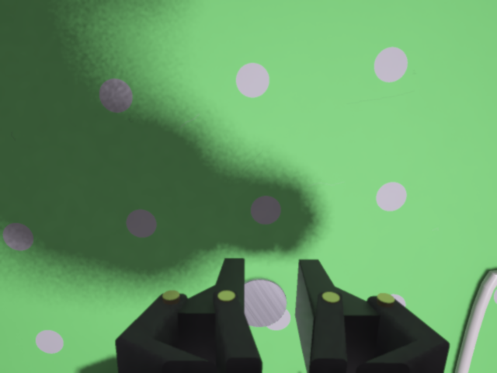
sideways offset of point (328, 104) from fingertips: right: 2.6 centimeters
nearer to end effector the coin seen at (263, 301) vs point (310, 22): the coin seen at (263, 301)
horizontal and vertical fingertip correction for point (397, 79): right: 5.3 centimeters, up: 6.9 centimeters
